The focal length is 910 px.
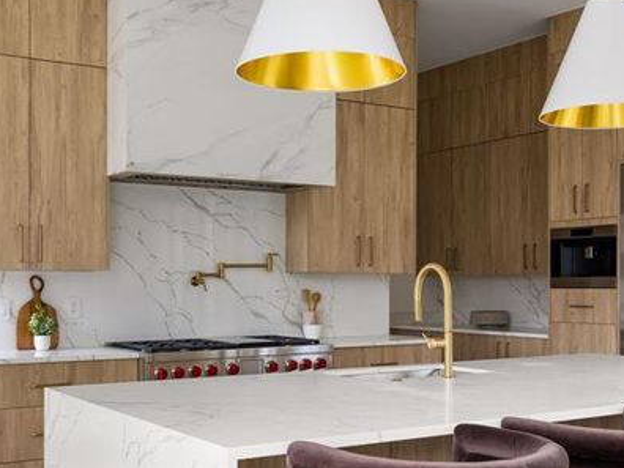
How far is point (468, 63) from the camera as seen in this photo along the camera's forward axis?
6.94 m

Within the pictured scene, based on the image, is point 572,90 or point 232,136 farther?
point 232,136

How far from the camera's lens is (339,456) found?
1.73 meters

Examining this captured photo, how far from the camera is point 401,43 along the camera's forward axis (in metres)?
5.48

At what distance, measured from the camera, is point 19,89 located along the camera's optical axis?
4.28 m

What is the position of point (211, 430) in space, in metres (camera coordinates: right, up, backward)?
(-0.22, -0.44, -2.03)

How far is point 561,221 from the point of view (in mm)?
5646

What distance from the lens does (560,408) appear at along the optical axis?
236 cm

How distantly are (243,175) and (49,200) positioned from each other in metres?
0.97

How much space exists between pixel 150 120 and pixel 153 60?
0.29m

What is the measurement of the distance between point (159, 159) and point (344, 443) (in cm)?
269

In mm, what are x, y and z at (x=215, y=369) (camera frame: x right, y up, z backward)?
(-468, -657, -4385)

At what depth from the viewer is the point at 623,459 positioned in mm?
1934

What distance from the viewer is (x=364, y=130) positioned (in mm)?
5373

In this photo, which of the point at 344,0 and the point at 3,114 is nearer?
the point at 344,0

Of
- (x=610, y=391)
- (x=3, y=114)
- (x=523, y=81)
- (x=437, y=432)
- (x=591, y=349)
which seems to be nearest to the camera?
(x=437, y=432)

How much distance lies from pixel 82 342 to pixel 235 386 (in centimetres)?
216

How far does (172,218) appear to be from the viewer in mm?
5031

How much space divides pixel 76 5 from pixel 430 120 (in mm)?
3536

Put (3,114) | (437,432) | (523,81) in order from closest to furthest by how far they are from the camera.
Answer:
(437,432)
(3,114)
(523,81)

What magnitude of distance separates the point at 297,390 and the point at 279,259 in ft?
8.85

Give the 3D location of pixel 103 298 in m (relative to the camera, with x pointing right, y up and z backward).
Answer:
(-1.09, -0.34, -4.78)
